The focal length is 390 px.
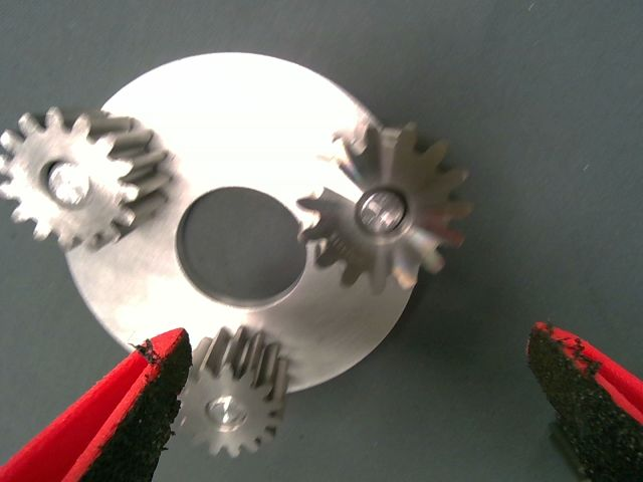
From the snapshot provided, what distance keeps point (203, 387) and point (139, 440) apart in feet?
0.22

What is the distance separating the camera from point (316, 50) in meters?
0.13

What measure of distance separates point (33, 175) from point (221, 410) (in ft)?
0.33

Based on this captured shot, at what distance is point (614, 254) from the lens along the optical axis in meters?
0.16

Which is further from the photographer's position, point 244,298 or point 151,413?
point 244,298

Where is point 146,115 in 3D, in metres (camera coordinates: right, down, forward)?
(-0.061, -0.041, 0.130)

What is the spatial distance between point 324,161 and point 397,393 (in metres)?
0.11

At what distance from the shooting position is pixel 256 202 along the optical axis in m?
0.15

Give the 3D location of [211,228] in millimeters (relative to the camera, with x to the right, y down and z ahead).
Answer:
(-45, -3, 150)

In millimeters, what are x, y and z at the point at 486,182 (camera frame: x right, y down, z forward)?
(60, -20, 145)

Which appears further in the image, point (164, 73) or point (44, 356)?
point (44, 356)

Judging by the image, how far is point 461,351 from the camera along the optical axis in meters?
0.17

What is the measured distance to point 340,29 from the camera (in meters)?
0.13

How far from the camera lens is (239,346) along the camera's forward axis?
0.501ft

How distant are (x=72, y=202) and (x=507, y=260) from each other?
0.16 metres

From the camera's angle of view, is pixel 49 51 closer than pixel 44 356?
Yes

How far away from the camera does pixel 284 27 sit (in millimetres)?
127

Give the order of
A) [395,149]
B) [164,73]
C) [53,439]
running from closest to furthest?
[53,439]
[395,149]
[164,73]

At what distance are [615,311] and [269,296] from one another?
0.15 metres

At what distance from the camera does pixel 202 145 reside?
13.3 cm

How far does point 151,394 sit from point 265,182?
0.08 metres

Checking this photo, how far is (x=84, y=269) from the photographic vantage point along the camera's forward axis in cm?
15.1

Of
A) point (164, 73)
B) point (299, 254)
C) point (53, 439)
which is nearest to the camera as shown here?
point (53, 439)
